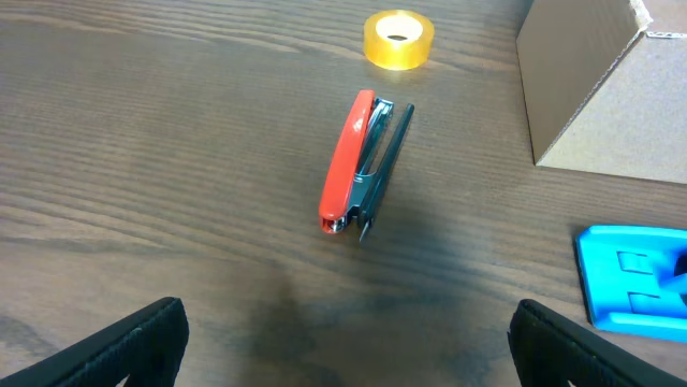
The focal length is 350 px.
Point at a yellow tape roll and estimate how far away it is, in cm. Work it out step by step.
Position in the image: (399, 30)
Edge pixels: (364, 39), (432, 39)
Size in the image = 432 - 364 = 68 px
Actual size ~ 5.2 cm
Distance = focal length * actual size / size in the image = 350 * 5.2 / 68 = 26.8 cm
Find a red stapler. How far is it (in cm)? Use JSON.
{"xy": [354, 191], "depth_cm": 19.6}
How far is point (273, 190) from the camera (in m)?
0.218
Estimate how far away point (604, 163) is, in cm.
21.6
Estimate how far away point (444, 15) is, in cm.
31.4
